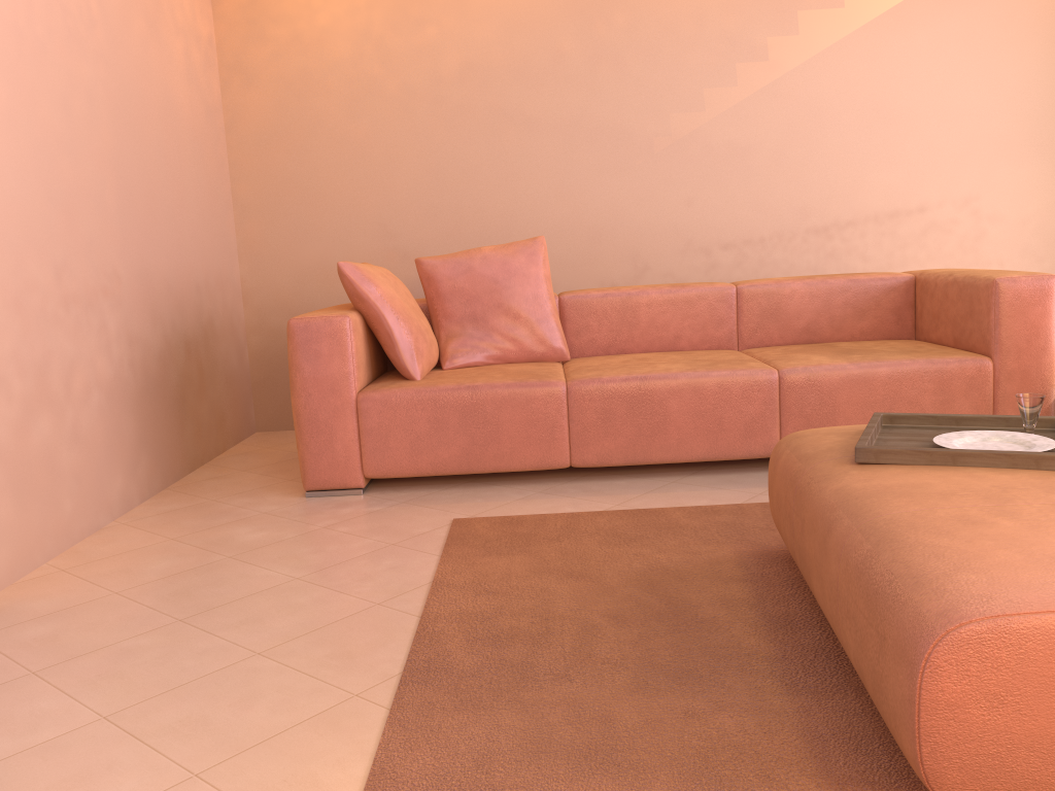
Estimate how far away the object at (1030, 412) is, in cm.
209.3
